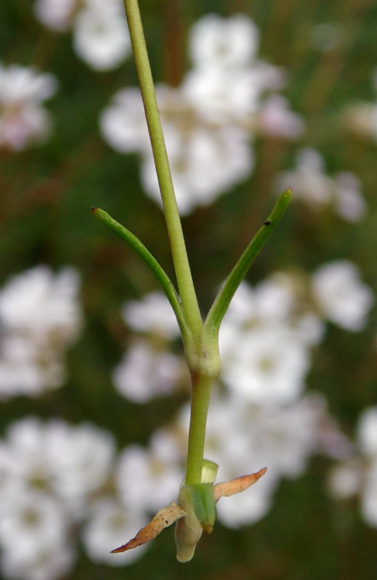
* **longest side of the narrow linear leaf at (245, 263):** 16mm
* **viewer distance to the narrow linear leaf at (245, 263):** 96mm
